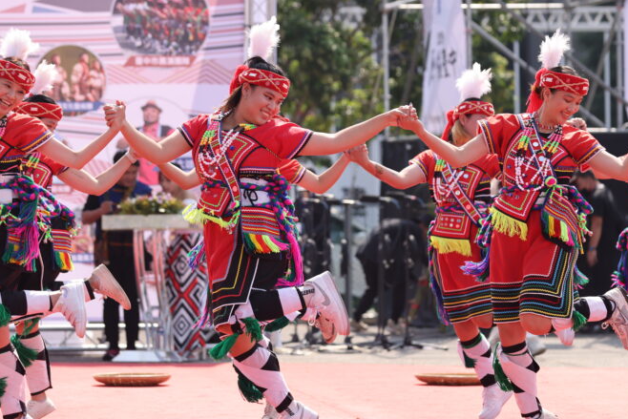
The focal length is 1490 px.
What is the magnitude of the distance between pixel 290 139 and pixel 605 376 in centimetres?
574

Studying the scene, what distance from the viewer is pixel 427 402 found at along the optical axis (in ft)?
32.7

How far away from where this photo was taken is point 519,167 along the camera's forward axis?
7.35m

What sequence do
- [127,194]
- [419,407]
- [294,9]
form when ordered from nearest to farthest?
[419,407]
[127,194]
[294,9]

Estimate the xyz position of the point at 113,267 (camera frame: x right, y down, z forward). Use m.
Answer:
(-1.84, 0.53, 13.69)

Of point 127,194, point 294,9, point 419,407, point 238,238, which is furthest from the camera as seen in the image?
point 294,9

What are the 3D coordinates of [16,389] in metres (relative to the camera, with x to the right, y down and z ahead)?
(-1.45, 0.88, 7.33)

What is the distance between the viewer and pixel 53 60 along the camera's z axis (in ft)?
45.4

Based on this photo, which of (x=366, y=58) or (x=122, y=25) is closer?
(x=122, y=25)

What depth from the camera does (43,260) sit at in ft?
26.3

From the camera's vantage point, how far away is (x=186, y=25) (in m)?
13.9

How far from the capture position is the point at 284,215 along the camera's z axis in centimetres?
712

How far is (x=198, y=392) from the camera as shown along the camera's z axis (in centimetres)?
1081

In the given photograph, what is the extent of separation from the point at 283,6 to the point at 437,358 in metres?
14.2

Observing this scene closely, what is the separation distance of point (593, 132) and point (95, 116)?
547 centimetres

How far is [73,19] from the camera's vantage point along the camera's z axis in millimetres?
13896

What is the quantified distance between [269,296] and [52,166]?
2.23 m

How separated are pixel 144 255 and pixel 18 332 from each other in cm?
555

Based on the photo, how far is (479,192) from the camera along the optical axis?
925cm

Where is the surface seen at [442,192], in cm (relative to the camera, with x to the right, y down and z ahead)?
(80, -11, 925)

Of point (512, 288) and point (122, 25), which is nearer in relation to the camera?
point (512, 288)

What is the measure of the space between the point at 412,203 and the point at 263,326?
8477 millimetres
